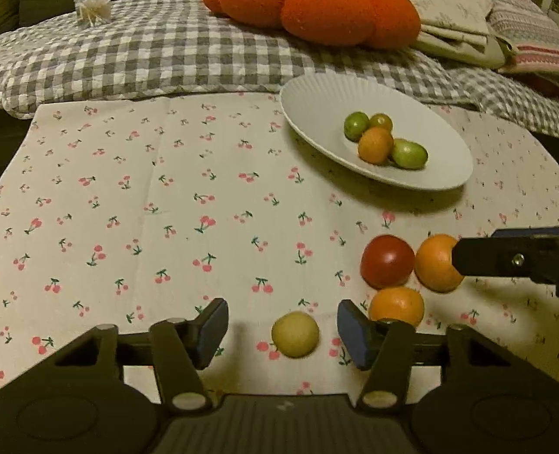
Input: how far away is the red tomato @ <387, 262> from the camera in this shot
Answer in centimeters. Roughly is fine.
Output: Looks like 21cm.
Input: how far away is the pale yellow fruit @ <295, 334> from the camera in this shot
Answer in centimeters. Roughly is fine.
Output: Looks like 17cm.
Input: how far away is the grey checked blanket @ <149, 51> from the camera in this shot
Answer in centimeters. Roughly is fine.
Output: Looks like 35cm.
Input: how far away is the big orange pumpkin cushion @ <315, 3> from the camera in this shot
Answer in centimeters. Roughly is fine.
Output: Looks like 34cm.
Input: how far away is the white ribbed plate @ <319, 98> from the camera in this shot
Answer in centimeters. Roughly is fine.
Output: Looks like 34cm.
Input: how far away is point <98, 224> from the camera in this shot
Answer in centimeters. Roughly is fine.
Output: Looks like 23cm.
